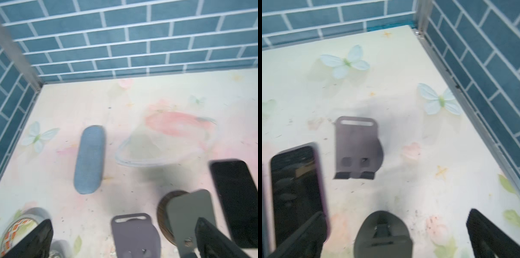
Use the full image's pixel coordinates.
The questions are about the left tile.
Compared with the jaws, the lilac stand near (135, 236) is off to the right.
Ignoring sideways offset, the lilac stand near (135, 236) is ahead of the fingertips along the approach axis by 0.060 meters.
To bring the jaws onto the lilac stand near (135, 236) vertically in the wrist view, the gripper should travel 0.108 meters down.
